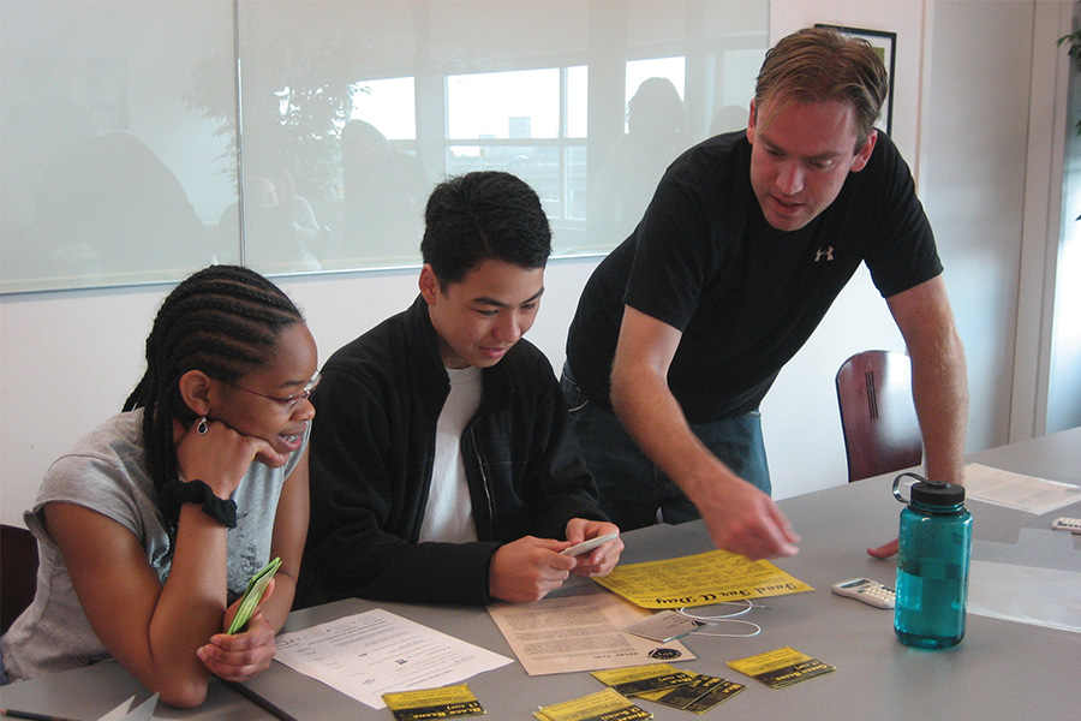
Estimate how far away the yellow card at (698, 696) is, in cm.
106.5
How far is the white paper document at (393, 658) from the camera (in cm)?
115.2
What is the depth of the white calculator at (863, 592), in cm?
136.4
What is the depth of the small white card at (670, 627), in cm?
125.0
